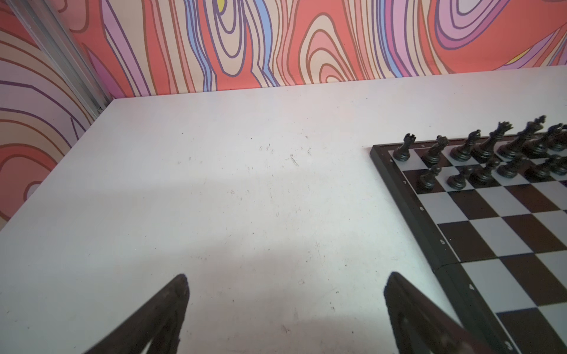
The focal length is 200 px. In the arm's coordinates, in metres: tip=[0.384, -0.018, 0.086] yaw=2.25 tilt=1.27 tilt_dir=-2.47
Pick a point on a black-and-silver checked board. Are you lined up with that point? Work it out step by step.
Black-and-silver checked board: pixel (503, 233)
Going straight down, the gripper lands at: (283, 325)
Error right in the image ≈ 0.195 m
Error up in the image ≈ 0.056 m
Image right, in the arm's axes = (cos(yaw), sin(yaw)) = (cos(2.25), sin(2.25)) = (-0.628, 0.778)
Image up, in the arm's axes = (-sin(yaw), cos(yaw)) = (-0.778, -0.628)
Move = error right * image right + error up * image up = 0.195 * (-0.628, 0.778) + 0.056 * (-0.778, -0.628) = (-0.166, 0.117) m
New position = tip + move = (0.384, -0.018) + (-0.166, 0.117) = (0.218, 0.099) m
Distance to move = sqrt((-0.166)^2 + 0.117^2) = 0.203 m
Lined up (within 0.02 m)? 0.203 >= 0.02, so no
